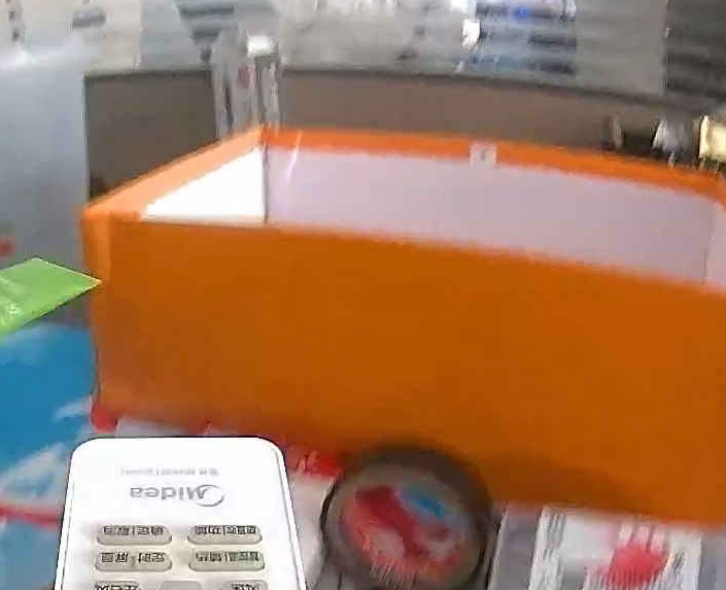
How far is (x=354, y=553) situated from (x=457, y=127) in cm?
39.8

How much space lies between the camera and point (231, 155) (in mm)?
446

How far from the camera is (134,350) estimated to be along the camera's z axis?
0.327 meters

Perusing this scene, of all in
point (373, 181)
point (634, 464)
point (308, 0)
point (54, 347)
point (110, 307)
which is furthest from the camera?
point (308, 0)

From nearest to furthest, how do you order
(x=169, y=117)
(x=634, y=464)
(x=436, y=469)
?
1. (x=634, y=464)
2. (x=436, y=469)
3. (x=169, y=117)

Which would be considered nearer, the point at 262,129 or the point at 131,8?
the point at 262,129

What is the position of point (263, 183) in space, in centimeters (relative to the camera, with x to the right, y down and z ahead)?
(-6.2, -7.2, 49.1)

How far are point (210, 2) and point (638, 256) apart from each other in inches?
15.67

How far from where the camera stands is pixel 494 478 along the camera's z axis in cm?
29.2

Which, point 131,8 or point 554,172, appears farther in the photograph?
point 131,8

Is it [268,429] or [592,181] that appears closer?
[268,429]

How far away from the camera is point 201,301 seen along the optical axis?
0.305 meters

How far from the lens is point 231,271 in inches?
11.65

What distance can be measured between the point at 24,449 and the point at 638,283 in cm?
27.0

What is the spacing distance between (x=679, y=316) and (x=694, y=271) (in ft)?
0.654

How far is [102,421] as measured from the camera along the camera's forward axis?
34.6 cm

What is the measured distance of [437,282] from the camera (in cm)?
27.0

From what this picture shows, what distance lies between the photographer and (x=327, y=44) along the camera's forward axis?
59.9 cm

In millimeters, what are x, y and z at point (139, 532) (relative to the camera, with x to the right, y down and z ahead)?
(-43, 46, 141)

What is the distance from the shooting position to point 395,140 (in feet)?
1.494

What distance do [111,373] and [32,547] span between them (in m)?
0.098

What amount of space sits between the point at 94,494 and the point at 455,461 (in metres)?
0.171

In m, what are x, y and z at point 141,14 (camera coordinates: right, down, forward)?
(-0.180, -0.254, 0.634)
